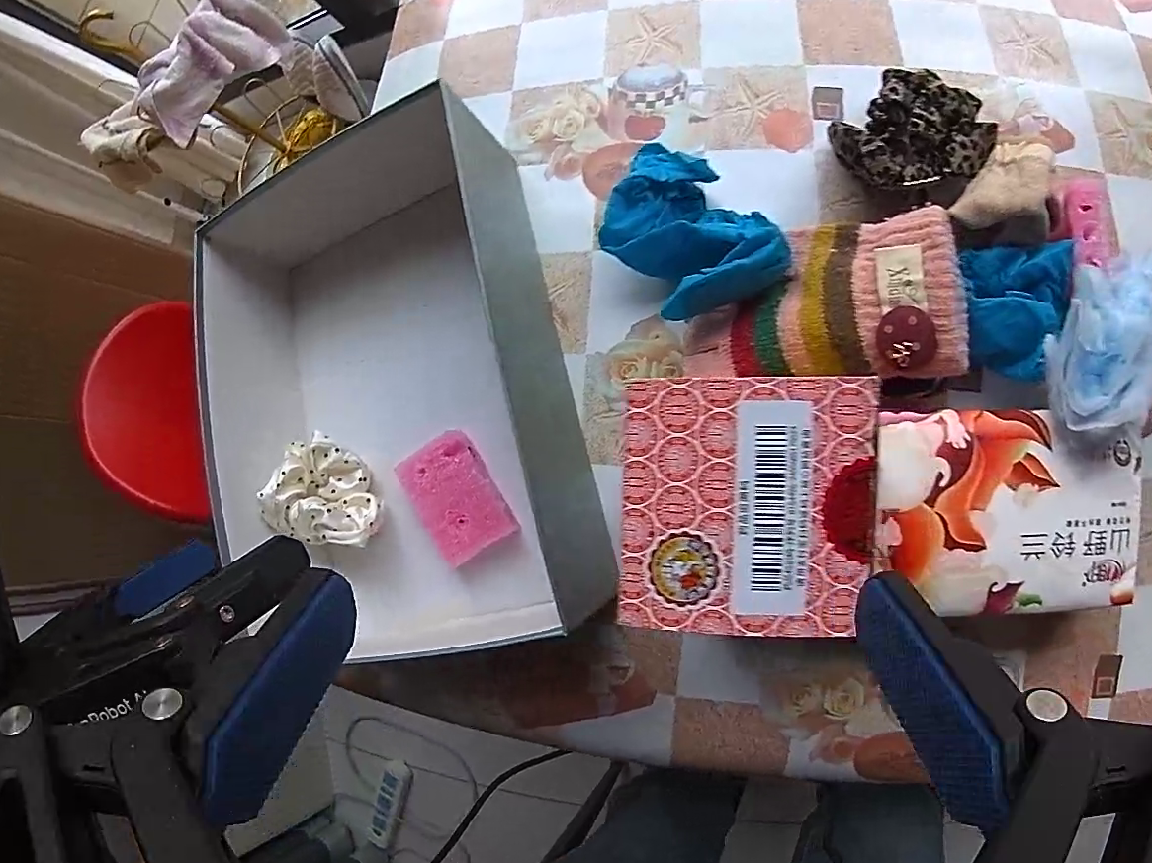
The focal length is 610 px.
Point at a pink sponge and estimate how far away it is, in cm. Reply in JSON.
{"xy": [446, 479], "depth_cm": 34.1}
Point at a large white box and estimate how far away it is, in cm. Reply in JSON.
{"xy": [369, 292], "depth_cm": 39.8}
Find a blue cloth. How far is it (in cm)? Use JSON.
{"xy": [660, 229], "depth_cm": 30.0}
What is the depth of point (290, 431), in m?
0.384
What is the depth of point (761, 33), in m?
0.338
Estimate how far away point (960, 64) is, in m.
0.298
